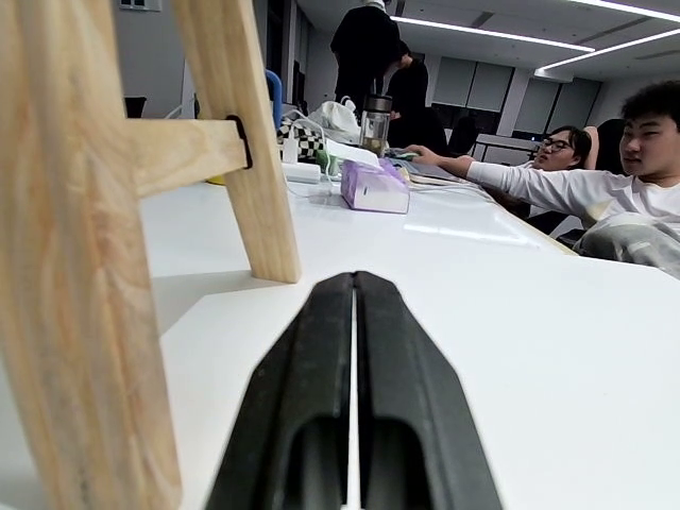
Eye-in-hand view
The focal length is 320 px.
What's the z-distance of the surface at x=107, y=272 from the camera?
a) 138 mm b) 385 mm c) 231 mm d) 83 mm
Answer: d)
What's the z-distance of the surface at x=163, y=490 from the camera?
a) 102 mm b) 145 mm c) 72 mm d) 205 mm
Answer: a)
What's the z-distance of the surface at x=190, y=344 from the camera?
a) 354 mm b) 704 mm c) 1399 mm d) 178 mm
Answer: d)
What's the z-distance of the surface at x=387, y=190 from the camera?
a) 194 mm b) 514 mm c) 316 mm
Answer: b)
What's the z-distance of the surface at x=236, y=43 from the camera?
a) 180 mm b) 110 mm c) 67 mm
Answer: a)
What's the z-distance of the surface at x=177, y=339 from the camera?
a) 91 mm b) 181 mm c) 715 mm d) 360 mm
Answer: b)
